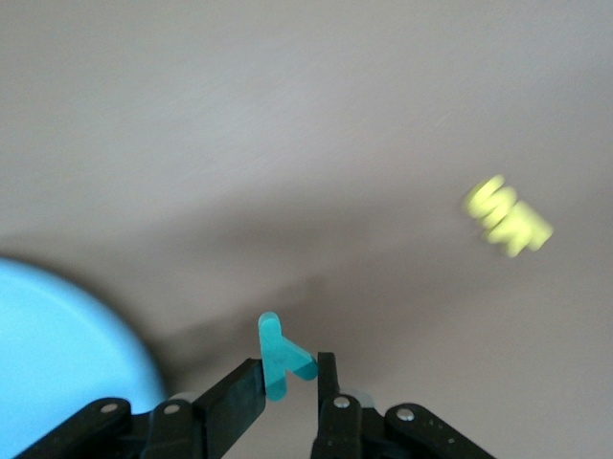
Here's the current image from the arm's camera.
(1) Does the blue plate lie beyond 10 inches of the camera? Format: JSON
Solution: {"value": false}
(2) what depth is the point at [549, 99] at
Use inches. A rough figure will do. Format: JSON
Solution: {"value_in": 9}
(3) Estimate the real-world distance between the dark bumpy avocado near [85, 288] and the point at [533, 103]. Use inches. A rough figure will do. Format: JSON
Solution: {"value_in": null}
